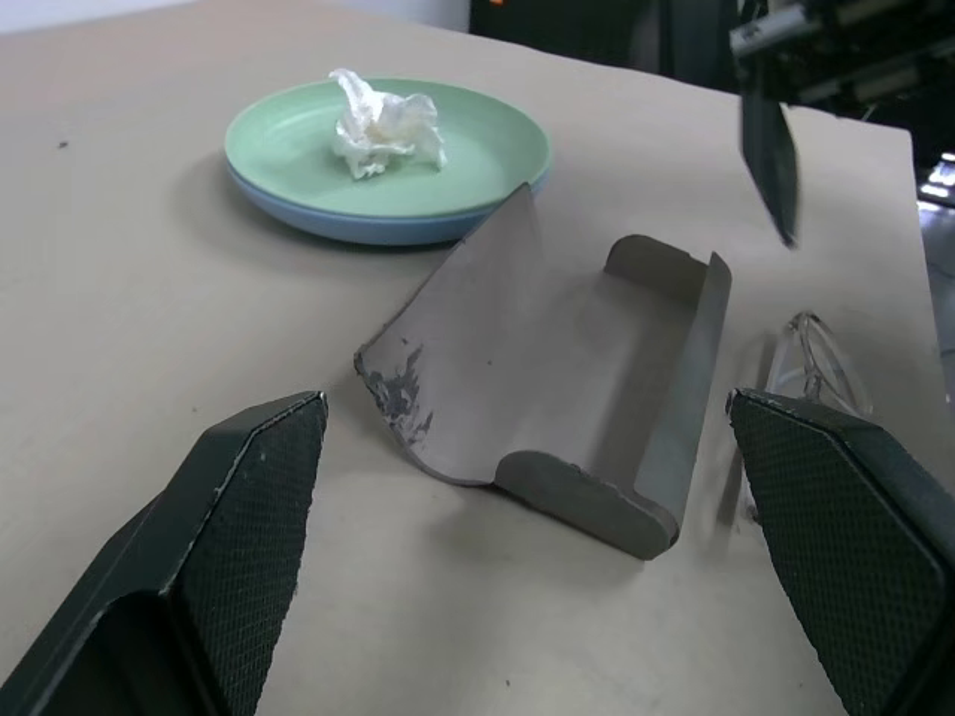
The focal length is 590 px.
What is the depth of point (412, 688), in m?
0.143
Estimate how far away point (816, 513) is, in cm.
7.5
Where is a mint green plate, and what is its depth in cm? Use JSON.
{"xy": [279, 140], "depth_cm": 36.0}
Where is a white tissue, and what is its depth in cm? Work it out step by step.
Position in the image: (382, 126)
Edge pixels: (336, 125), (436, 113)
Apparent size = √((436 - 336)² + (125 - 113)²) = 101 px
Physical size ≈ 5.9 cm
Depth = focal length · physical size / apparent size = 590 · 5.9 / 101 = 34.5 cm
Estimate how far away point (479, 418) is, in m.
0.212
